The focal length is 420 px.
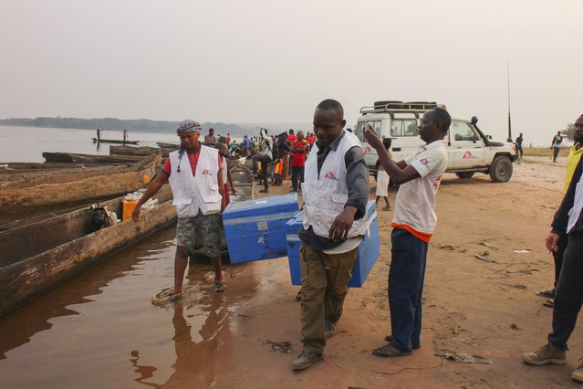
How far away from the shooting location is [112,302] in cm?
486

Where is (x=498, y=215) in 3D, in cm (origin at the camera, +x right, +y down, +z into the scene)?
(472, 47, 952)

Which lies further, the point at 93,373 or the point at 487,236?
the point at 487,236

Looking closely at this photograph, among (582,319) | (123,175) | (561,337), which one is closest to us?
(561,337)

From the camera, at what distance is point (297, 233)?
3.46 meters

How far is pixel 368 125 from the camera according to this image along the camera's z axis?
287cm

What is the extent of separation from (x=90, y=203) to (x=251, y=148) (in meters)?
19.8

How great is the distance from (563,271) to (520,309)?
1.27 m

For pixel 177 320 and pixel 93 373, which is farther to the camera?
pixel 177 320

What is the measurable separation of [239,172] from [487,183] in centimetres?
838

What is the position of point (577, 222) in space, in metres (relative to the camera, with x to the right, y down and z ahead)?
(1.97, 0.19, 2.89)

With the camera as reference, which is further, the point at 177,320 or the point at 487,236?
the point at 487,236

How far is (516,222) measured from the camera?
8680 mm

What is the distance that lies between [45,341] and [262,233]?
7.42 feet

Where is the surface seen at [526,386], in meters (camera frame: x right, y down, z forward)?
(1.56, 1.27, 2.77)

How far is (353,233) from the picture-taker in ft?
9.78

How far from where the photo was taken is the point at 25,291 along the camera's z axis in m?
4.49

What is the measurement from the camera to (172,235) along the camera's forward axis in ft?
27.7

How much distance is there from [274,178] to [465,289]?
11551 millimetres

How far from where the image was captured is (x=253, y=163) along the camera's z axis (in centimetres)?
1789

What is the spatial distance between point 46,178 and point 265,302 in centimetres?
826

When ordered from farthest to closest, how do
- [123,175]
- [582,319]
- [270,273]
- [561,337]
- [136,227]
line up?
1. [123,175]
2. [136,227]
3. [270,273]
4. [582,319]
5. [561,337]

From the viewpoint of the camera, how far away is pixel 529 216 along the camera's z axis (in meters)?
9.30
